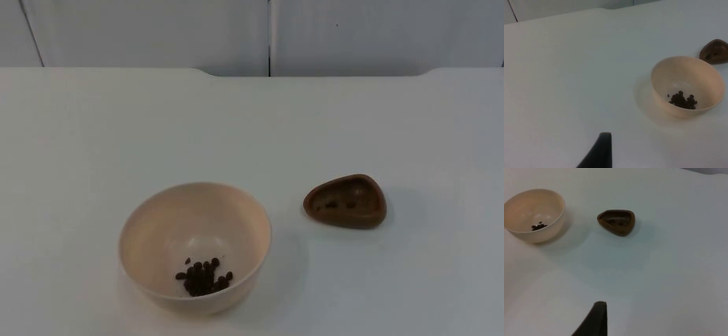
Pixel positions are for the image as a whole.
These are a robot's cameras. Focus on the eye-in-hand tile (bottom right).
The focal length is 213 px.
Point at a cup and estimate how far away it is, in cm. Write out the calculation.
Position in the image: (617, 222)
Edge pixels: (599, 223), (635, 223)
Size in pixels = 635 − 599 = 36 px
Real size ≈ 8.6 cm
Depth = focal length × real size ÷ size in pixels = 213 × 8.6 ÷ 36 = 50.9 cm
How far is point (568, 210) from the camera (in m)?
0.569
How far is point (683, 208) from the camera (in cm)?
55.4
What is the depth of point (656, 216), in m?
0.540
